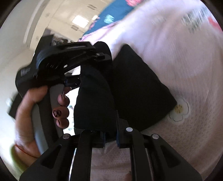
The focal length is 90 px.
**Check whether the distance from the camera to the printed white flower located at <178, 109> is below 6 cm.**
No.

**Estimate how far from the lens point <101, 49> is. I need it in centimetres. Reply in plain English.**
From the viewpoint of this photo, point <101, 49> is 17.7 cm away.

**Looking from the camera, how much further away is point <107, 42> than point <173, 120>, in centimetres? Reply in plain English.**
The depth of point <107, 42> minus the depth of point <173, 120> comes out to 39.5 cm.

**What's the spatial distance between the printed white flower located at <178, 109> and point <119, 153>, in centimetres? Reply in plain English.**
The estimated distance from point <119, 153> to the printed white flower located at <178, 109> is 11.9 cm.

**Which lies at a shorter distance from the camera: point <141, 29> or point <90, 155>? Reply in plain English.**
When point <141, 29> and point <90, 155> are compared by distance to the camera, the closer is point <90, 155>.

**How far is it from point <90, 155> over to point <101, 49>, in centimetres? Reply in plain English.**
In the real scene, point <90, 155> and point <101, 49> are separated by 19.3 cm, point to point.

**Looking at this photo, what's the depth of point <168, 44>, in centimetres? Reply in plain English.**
The distance between the camera and point <168, 44> comes out to 14.0 cm.

